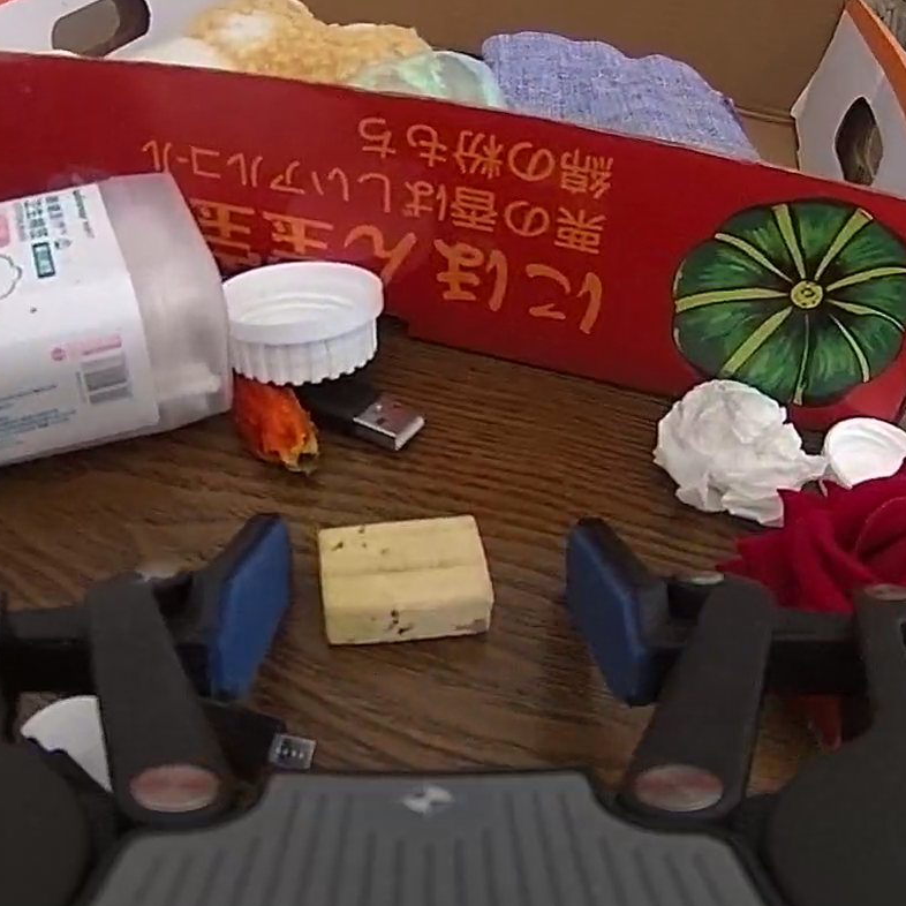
<question>After the wrist spins the camera half a turn around its viewing axis, where would the soap be relative to the red fabric rose seen at [905, 534]: left or right?</question>
<answer>right</answer>
<question>After rotating the image 180 degrees, is the red fabric rose seen at [905, 534] on the right or left of the soap?</question>
<answer>left</answer>
